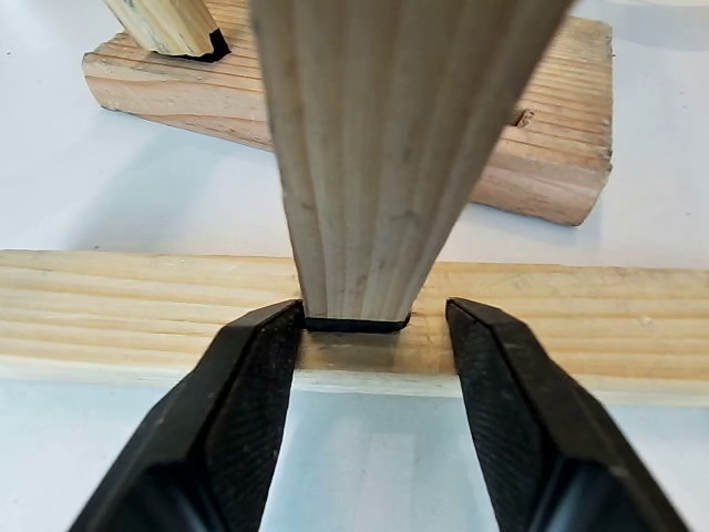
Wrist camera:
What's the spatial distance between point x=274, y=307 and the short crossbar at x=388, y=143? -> About 54 mm
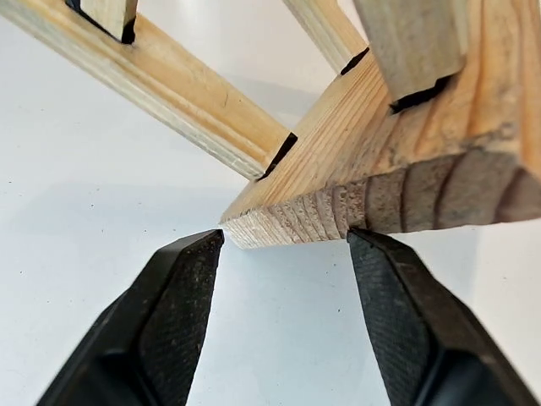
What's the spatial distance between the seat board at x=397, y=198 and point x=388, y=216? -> About 8 mm
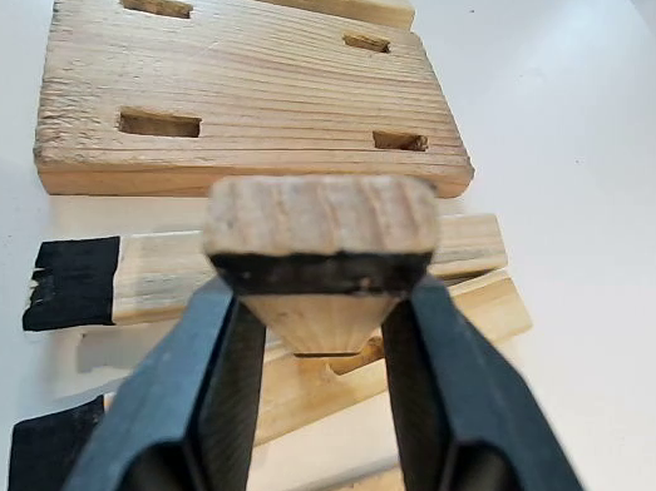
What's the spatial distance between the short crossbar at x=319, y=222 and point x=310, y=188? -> About 6 mm
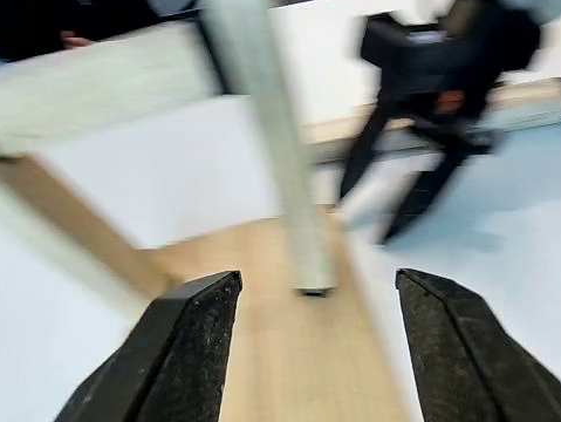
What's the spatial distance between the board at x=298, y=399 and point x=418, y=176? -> About 159 mm
